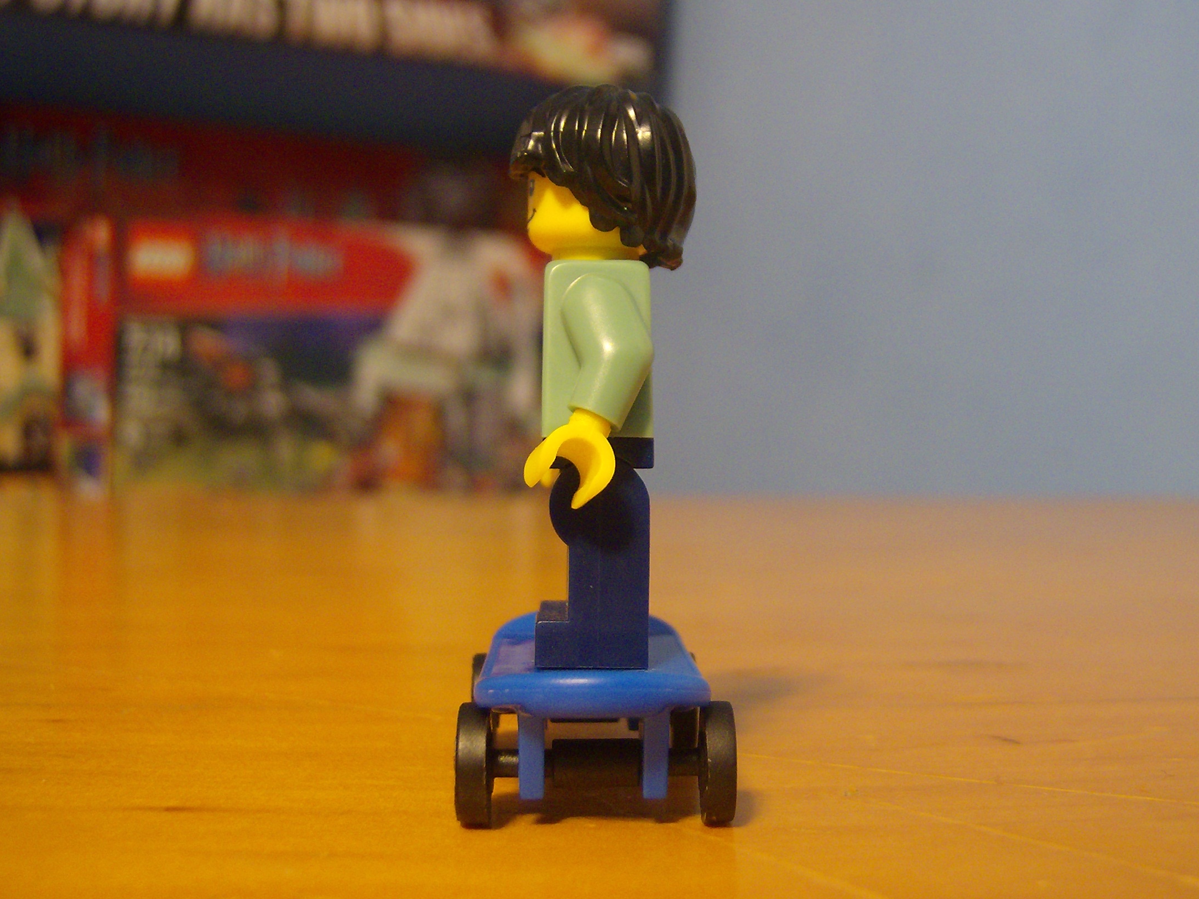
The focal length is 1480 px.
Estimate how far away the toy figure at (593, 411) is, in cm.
11.1
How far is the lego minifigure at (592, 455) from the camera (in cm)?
11.1
